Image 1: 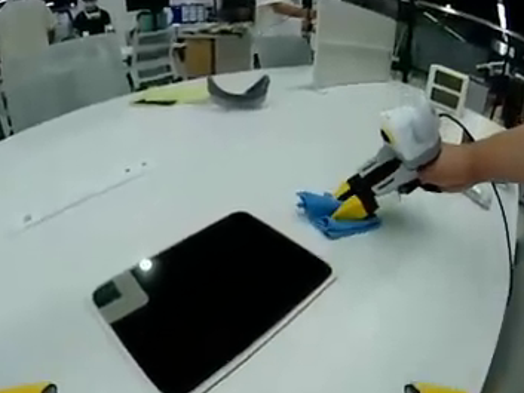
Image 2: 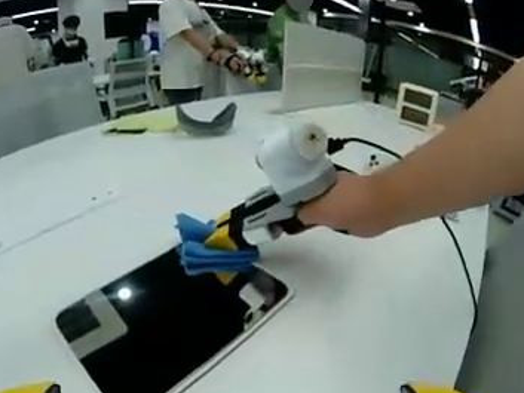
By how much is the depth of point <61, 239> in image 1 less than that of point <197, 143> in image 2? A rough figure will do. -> 0.44 m
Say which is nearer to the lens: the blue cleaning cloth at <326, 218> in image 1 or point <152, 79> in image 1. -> the blue cleaning cloth at <326, 218> in image 1
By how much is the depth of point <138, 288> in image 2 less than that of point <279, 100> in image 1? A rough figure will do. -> 0.62 m
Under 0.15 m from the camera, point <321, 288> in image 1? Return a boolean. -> false
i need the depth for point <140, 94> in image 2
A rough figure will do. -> 2.89 m
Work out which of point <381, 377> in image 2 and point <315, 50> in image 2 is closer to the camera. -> point <381, 377> in image 2
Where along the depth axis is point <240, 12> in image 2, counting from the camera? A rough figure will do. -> 5.56 m
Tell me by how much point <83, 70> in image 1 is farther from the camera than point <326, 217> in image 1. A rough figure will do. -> 0.51 m
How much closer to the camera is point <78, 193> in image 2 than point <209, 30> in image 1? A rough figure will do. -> 4.12 m
